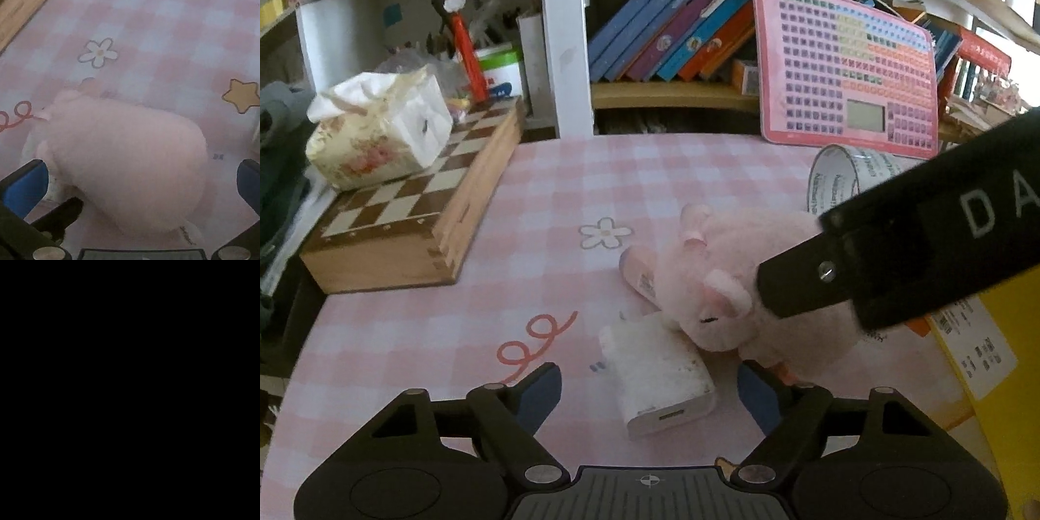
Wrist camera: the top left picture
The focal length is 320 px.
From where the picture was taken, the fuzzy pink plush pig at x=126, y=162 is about 16.2 cm away.
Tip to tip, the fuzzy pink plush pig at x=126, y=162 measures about 9.9 cm.
